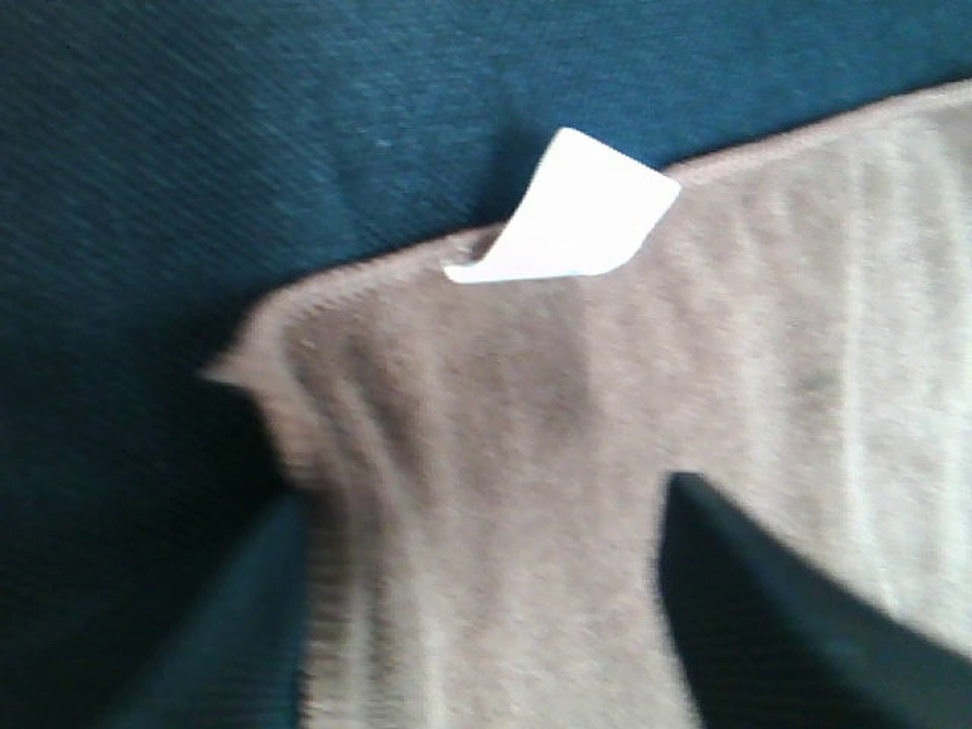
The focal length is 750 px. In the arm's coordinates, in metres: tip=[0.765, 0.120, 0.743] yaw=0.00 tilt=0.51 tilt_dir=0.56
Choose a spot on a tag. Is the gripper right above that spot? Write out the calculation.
Tag: pixel (570, 213)
Where the gripper would land: (460, 512)
Offset right in the picture ≈ 0.018 m
Offset up in the picture ≈ 0.051 m
Picture right, in the arm's axes = (cos(yaw), sin(yaw)) = (cos(0.00), sin(0.00)) = (1.000, 0.000)
Picture up, in the arm's axes = (-sin(yaw), cos(yaw)) = (0.000, 1.000)
Move = offset right × picture right + offset up × picture up = 0.018 × (1.000, 0.000) + 0.051 × (0.000, 1.000) = (0.018, 0.051) m
New position = tip + move = (0.765, 0.120) + (0.018, 0.051) = (0.783, 0.171) m
Length of the move = √(0.018² + 0.051²) = 0.054 m
Lined up (within 0.02 m)? 0.054 ≥ 0.02, so no
